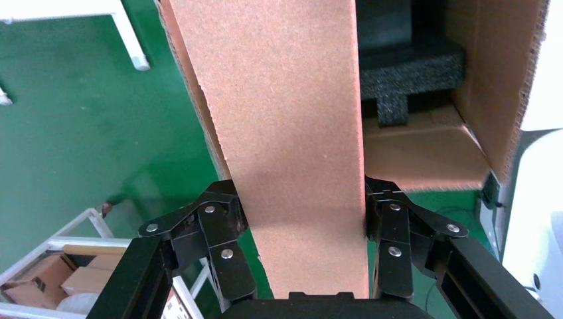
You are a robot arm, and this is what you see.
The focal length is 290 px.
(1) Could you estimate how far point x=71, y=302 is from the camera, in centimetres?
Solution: 108.4 cm.
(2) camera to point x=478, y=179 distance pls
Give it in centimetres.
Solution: 25.8 cm.
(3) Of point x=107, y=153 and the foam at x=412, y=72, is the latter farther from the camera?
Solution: No.
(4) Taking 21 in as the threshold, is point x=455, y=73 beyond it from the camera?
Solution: No.
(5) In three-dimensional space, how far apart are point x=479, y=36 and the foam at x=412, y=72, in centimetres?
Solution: 7.3 cm.
